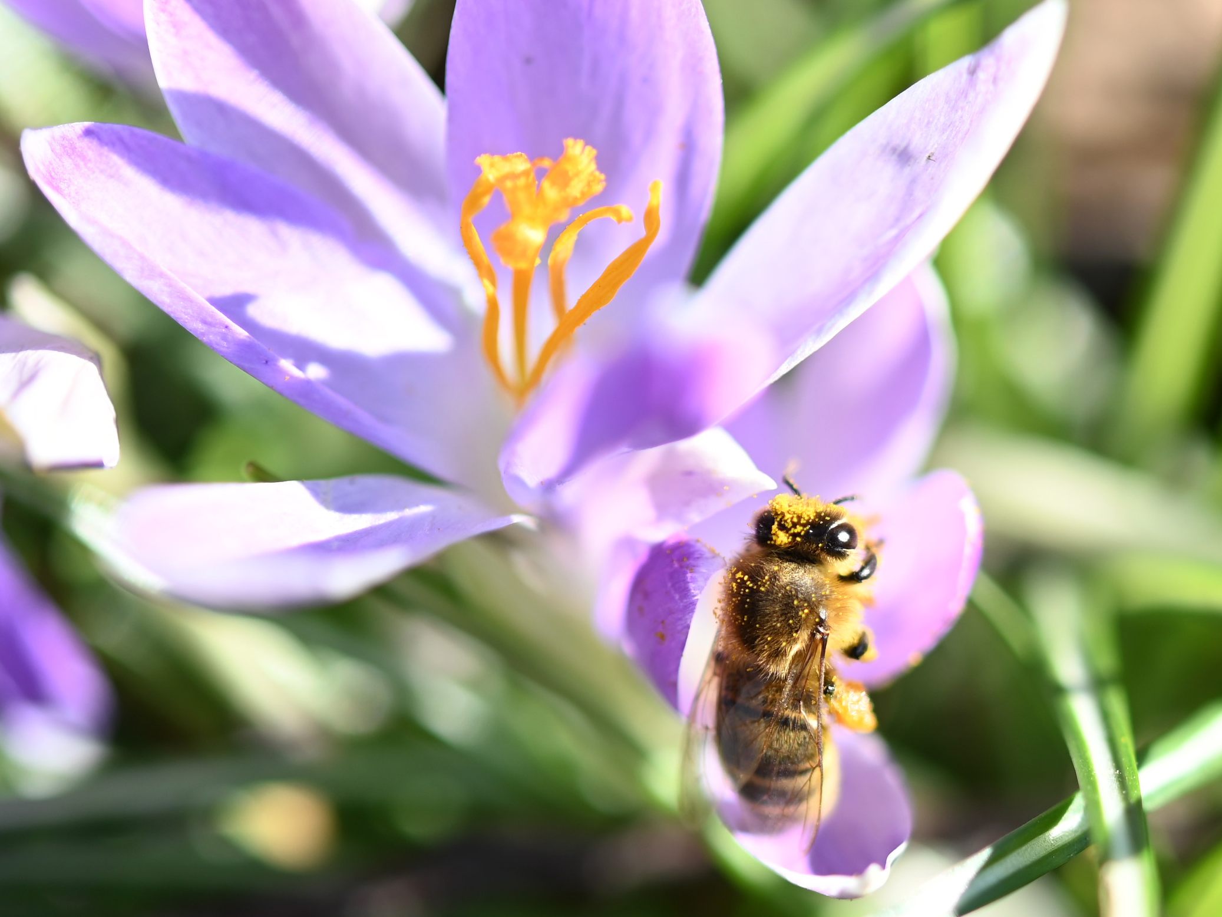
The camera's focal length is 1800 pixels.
**Next: overall length of the honey bee seen at (783, 666). Use centimetres.**
1.4

**how far apart the honey bee seen at (783, 666) and the crocus petal seen at (275, 290)
Use centimetres.**
2.6

